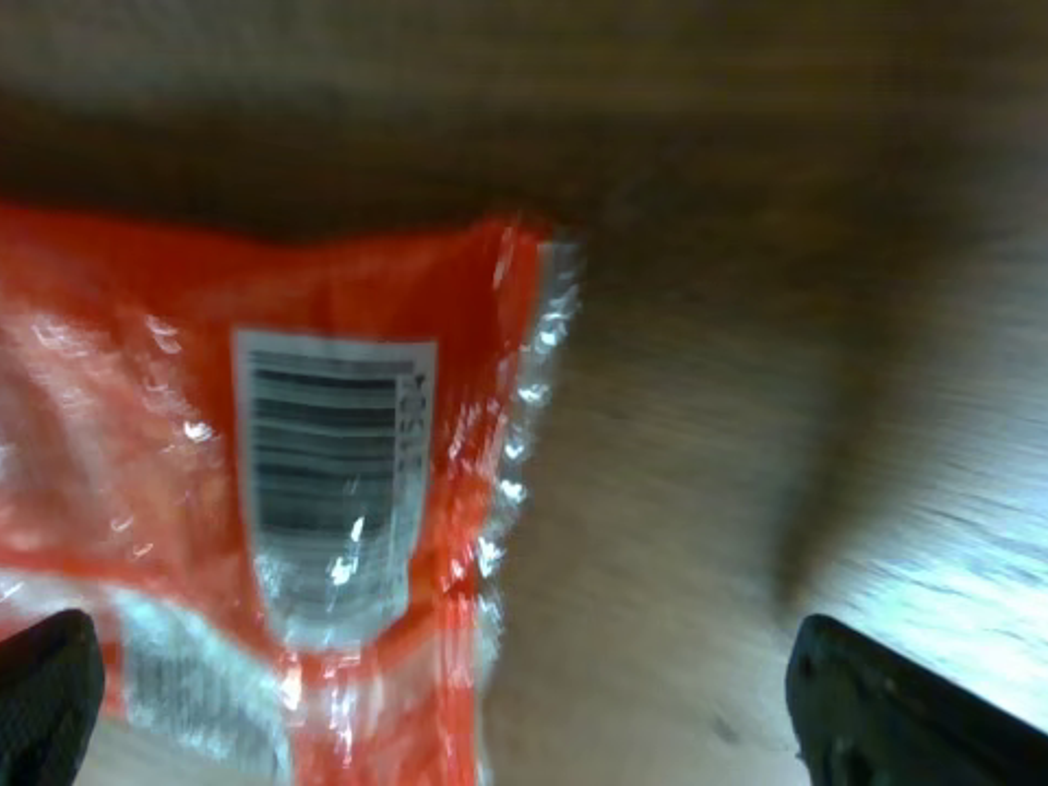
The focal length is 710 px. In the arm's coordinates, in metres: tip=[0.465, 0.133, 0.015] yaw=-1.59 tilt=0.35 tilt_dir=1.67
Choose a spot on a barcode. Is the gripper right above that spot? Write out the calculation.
Barcode: pixel (332, 394)
Going straight down, the gripper lands at: (484, 559)
Offset right in the image ~ -0.018 m
Offset up in the image ~ 0.032 m
Image right, in the arm's axes = (cos(yaw), sin(yaw)) = (cos(-1.59), sin(-1.59)) = (-0.019, -1.000)
Image up, in the arm's axes = (-sin(yaw), cos(yaw)) = (1.000, -0.019)
Move = offset right * image right + offset up * image up = -0.018 * (-0.019, -1.000) + 0.032 * (1.000, -0.019) = (0.032, 0.017) m
New position = tip + move = (0.465, 0.133) + (0.032, 0.017) = (0.497, 0.150) m
Length of the move = sqrt(0.032**2 + 0.017**2) = 0.036 m
Lined up (within 0.02 m)? 0.036 >= 0.02, so no
